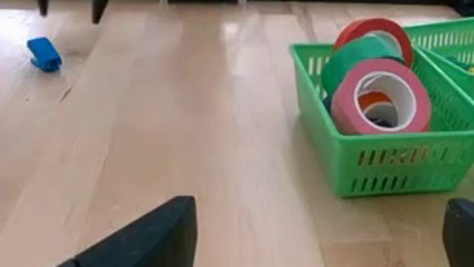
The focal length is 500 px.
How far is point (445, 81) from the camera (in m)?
0.38
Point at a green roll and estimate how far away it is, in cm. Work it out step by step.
Location: (371, 47)
Edges: (321, 77), (393, 44)
Size in pixels = sqrt((393 - 321)^2 + (77 - 44)^2) = 79 px
True size ≈ 5.8 cm
Distance from the camera = focal length * true size / size in pixels = 500 * 5.8 / 79 = 36.7 cm
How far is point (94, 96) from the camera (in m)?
0.44
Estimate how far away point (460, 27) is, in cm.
50.7
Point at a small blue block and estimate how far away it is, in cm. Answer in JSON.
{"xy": [45, 59], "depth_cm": 47.1}
